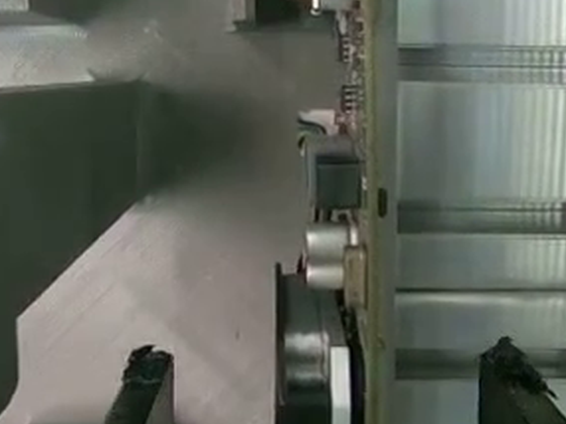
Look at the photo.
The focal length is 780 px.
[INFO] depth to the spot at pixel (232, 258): 8 inches
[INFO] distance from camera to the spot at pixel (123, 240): 8 inches
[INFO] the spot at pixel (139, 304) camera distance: 8 inches
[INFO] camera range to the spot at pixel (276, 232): 8 inches
